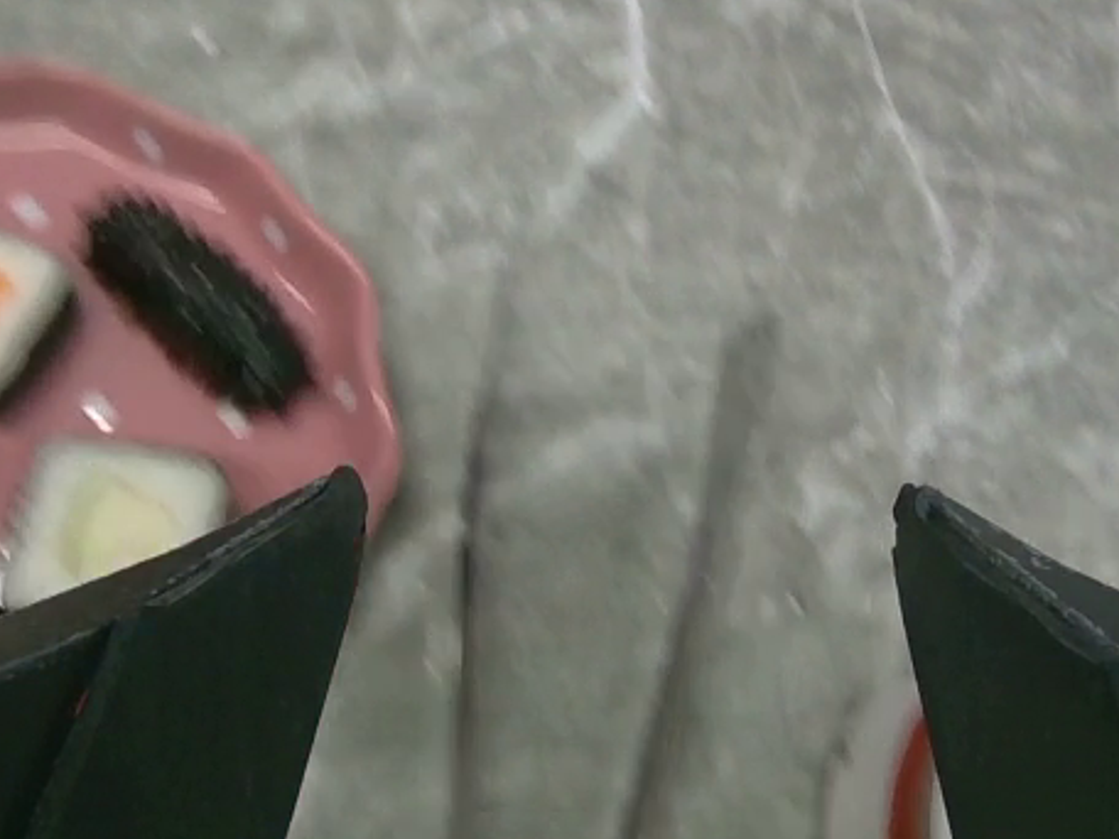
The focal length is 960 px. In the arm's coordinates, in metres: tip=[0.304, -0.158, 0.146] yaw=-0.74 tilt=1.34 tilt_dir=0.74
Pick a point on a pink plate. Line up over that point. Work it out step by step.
Pink plate: at (15, 145)
Going straight down, the gripper lands at: (460, 644)
Gap right in the picture ≈ -0.137 m
Gap up in the picture ≈ 0.120 m
Picture right, in the arm's axes = (cos(yaw), sin(yaw)) = (cos(-0.74), sin(-0.74)) = (0.738, -0.674)
Picture up, in the arm's axes = (-sin(yaw), cos(yaw)) = (0.674, 0.738)
Move = gap right · picture right + gap up · picture up = -0.137 · (0.738, -0.674) + 0.120 · (0.674, 0.738) = (-0.020, 0.181) m
New position = tip + move = (0.304, -0.158) + (-0.020, 0.181) = (0.284, 0.023) m
Distance to move = √((-0.020)² + 0.181²) = 0.182 m
Lined up already (within 0.02 m)? 0.182 ≥ 0.02, so no
